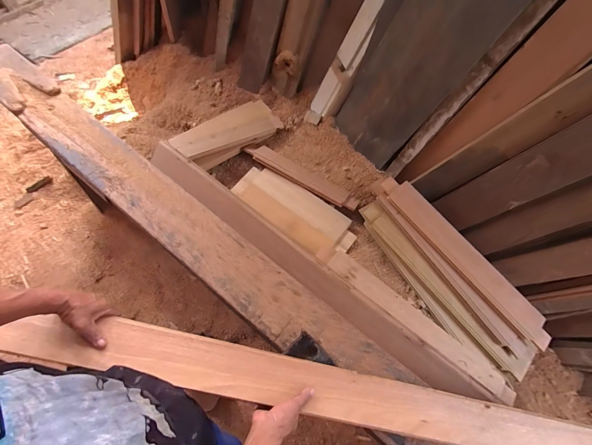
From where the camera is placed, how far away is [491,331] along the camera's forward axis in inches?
35.68

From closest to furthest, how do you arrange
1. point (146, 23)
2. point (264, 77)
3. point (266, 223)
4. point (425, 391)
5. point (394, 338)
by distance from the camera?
point (425, 391), point (394, 338), point (266, 223), point (264, 77), point (146, 23)

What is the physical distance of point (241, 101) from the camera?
1.38 m

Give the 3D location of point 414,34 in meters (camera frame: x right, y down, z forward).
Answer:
(0.342, -0.541, 0.824)

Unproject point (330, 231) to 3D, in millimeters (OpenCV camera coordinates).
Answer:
(127, 33, 1048)

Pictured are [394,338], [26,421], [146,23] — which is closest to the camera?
[26,421]

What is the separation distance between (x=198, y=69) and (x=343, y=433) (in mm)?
1850

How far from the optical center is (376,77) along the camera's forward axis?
3.181ft

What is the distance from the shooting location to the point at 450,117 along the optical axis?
2.929ft

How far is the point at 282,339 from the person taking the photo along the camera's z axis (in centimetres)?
77.0

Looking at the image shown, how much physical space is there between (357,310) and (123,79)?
186.3 centimetres

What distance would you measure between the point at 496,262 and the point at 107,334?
116.5 cm

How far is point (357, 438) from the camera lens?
115.9 cm

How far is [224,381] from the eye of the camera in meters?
0.59

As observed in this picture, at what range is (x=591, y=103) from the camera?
0.68 metres

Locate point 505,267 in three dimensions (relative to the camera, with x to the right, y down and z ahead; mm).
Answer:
(717, 156, 979)

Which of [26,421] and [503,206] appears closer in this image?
[26,421]

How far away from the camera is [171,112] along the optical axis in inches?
53.55

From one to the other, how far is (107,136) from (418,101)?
3.588ft

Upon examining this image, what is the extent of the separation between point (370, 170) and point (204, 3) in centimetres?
118.3

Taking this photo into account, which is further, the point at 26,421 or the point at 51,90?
the point at 51,90

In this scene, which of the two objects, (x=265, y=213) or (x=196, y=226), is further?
(x=265, y=213)

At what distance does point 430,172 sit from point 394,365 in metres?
0.64
